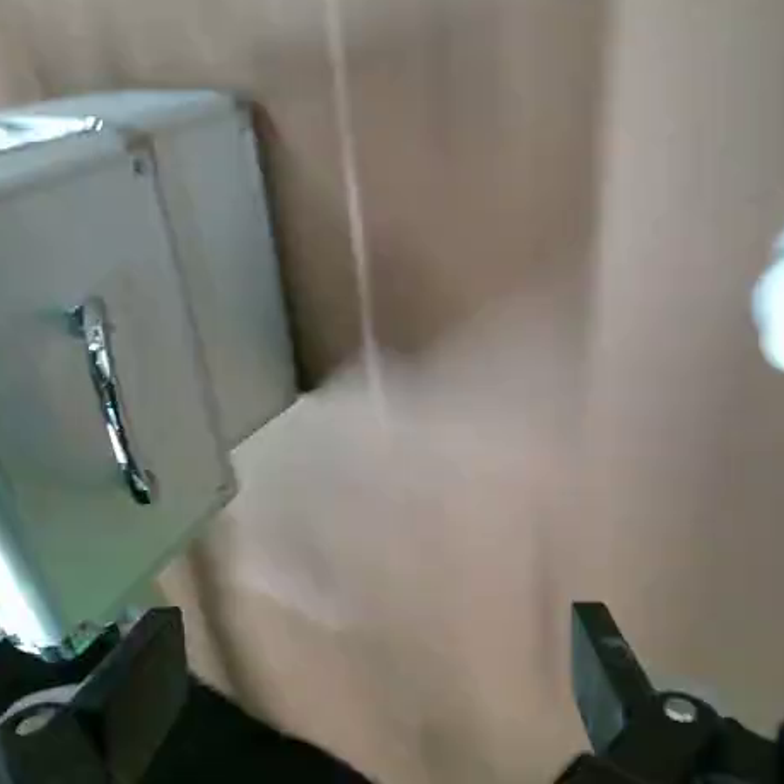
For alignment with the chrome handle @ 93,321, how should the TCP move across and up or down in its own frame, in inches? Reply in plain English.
Move the gripper 6.3 inches to the left and 2.4 inches up.
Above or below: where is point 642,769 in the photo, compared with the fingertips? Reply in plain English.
In the photo, point 642,769 is below the fingertips.
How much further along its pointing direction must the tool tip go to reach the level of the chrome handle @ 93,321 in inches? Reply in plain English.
Around 7.6 inches forward.
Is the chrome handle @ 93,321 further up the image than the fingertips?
Yes.
